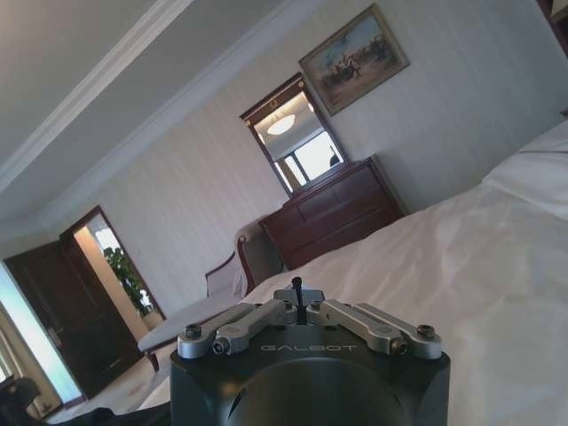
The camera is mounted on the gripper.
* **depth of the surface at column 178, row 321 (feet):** 11.6
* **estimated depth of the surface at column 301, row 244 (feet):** 10.2
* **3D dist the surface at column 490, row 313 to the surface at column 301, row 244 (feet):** 8.6
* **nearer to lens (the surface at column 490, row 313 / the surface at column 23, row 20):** surface at column 490, row 313
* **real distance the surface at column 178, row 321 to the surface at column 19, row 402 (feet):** 4.4
